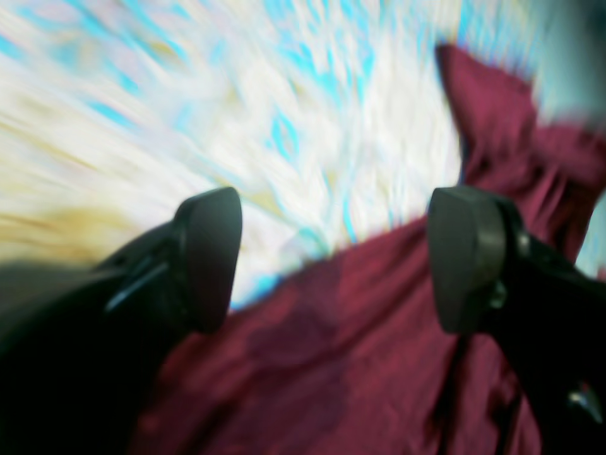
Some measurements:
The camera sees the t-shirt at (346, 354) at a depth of 18.6 cm.
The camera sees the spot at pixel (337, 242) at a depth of 20.3 cm.
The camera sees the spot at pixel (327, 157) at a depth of 21.3 cm.
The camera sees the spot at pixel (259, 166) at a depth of 18.3 cm.
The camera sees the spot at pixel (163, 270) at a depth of 7.9 cm.
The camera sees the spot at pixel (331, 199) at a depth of 20.8 cm.
